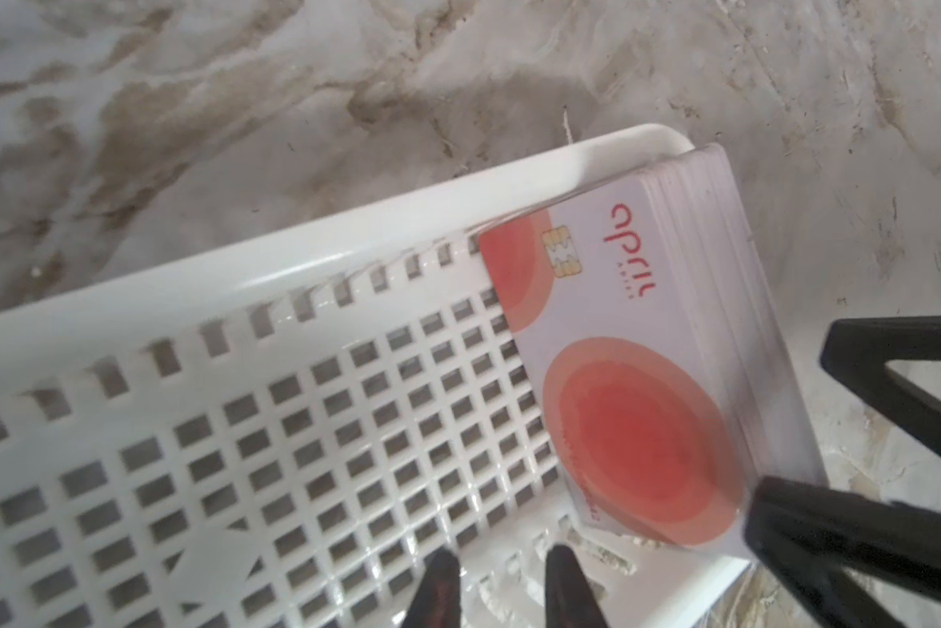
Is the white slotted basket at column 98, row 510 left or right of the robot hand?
Left, I think.
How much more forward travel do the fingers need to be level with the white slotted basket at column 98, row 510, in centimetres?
1.4 centimetres forward.
